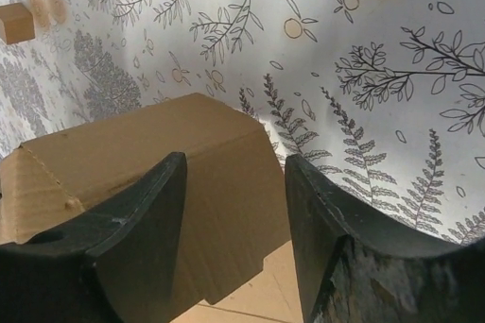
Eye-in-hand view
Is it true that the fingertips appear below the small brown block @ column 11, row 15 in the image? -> yes
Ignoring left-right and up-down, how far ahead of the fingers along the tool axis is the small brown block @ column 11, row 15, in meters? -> 0.202 meters
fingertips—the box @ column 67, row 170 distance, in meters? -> 0.062 meters
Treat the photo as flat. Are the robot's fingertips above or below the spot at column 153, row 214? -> above
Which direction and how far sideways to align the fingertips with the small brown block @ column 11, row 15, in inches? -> 7.6 inches left
